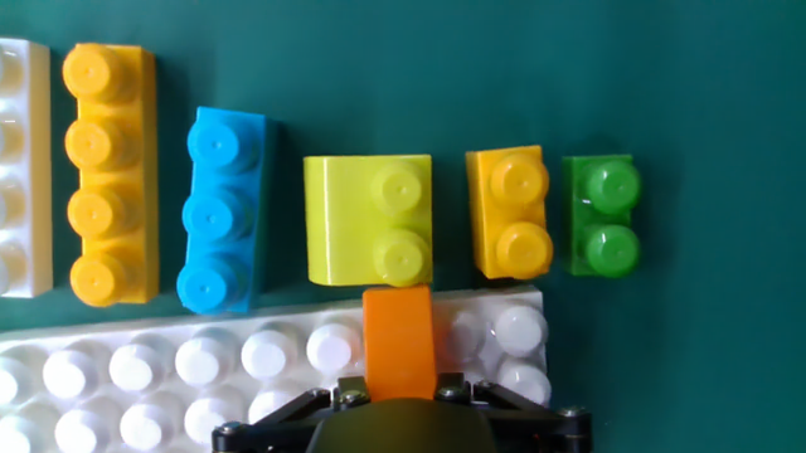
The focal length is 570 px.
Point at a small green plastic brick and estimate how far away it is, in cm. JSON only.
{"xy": [600, 178], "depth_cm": 28.2}
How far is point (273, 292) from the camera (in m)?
0.317
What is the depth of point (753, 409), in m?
0.342
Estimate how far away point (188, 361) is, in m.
0.276
